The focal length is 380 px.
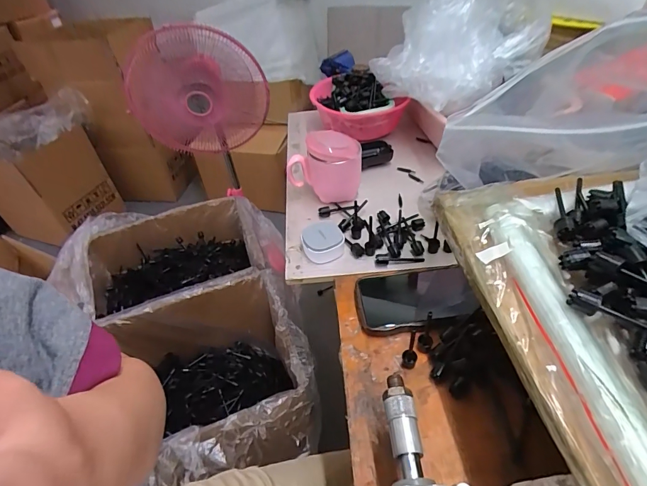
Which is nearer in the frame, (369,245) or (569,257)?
(569,257)

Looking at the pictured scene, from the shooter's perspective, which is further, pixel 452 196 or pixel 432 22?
pixel 432 22

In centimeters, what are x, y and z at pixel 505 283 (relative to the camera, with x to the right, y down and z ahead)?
(13.5, 3.0, 28.5)

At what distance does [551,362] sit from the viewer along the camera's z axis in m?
0.235

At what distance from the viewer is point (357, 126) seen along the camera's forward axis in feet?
2.232

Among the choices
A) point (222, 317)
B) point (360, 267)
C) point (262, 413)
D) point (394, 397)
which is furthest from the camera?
point (222, 317)

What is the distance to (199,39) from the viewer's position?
91.5cm

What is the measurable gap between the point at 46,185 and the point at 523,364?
184.1 cm

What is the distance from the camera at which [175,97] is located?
3.205 feet

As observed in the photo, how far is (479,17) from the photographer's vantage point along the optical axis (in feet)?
1.775

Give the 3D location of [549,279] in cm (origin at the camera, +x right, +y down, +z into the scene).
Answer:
(16.0, 2.6, 27.1)

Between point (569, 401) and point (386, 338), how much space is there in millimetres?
215

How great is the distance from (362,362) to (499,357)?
136 mm

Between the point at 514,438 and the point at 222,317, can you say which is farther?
the point at 222,317

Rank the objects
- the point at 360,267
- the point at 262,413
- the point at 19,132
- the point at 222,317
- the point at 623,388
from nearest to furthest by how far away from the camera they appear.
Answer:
the point at 623,388 → the point at 360,267 → the point at 262,413 → the point at 222,317 → the point at 19,132

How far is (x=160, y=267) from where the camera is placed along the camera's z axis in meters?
1.079

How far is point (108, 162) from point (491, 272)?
1.867 m

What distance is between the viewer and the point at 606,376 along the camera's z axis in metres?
0.212

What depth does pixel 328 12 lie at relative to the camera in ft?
4.837

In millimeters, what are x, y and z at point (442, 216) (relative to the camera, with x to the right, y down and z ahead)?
(112, -25, 358)

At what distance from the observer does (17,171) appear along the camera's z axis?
4.853 ft

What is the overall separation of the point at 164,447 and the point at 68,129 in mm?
1524

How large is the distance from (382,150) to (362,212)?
0.156m
